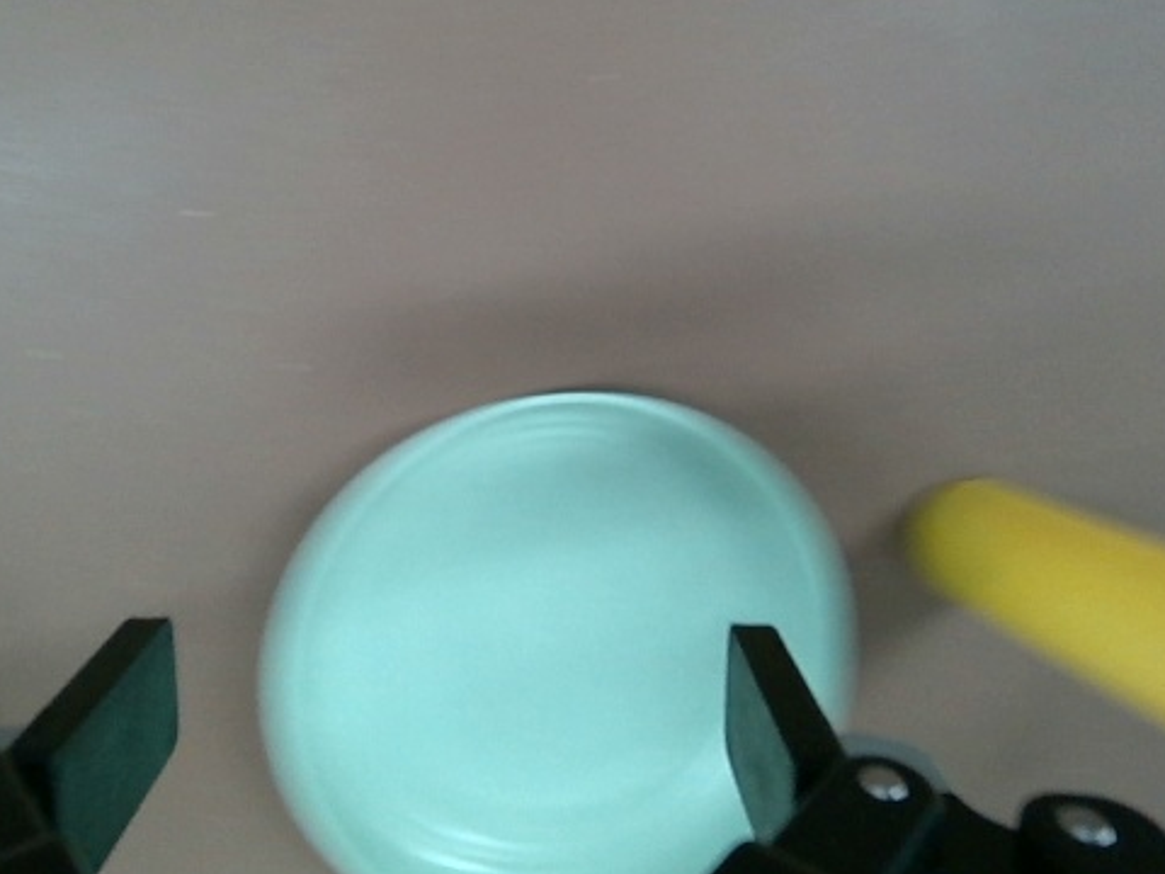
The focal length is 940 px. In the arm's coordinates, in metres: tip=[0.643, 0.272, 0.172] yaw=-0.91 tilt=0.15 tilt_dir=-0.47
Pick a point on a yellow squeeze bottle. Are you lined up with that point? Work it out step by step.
Yellow squeeze bottle: at (1112, 617)
Where the gripper would land: (424, 454)
Gap right in the picture ≈ 0.191 m
Gap up in the picture ≈ -0.037 m
Picture right, in the arm's axes = (cos(yaw), sin(yaw)) = (cos(-0.91), sin(-0.91)) = (0.614, -0.790)
Picture up, in the arm's axes = (-sin(yaw), cos(yaw)) = (0.790, 0.614)
Move = gap right × picture right + gap up × picture up = 0.191 × (0.614, -0.790) + (-0.037) × (0.790, 0.614) = (0.088, -0.174) m
Goal = tip + move = (0.643, 0.272) + (0.088, -0.174) = (0.731, 0.098) m
Distance to move = √(0.088² + (-0.174)²) = 0.195 m
Lined up (within 0.02 m)? 0.195 ≥ 0.02, so no
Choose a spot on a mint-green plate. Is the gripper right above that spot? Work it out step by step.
Mint-green plate: at (552, 627)
Where the gripper would land: (424, 454)
Gap right in the picture ≈ 0.046 m
Gap up in the picture ≈ -0.070 m
Picture right, in the arm's axes = (cos(yaw), sin(yaw)) = (cos(-0.91), sin(-0.91)) = (0.614, -0.790)
Picture up, in the arm's axes = (-sin(yaw), cos(yaw)) = (0.790, 0.614)
Move = gap right × picture right + gap up × picture up = 0.046 × (0.614, -0.790) + (-0.070) × (0.790, 0.614) = (-0.027, -0.079) m
Goal = tip + move = (0.643, 0.272) + (-0.027, -0.079) = (0.616, 0.193) m
Distance to move = √((-0.027)² + (-0.079)²) = 0.083 m
Lined up (within 0.02 m)? 0.083 ≥ 0.02, so no
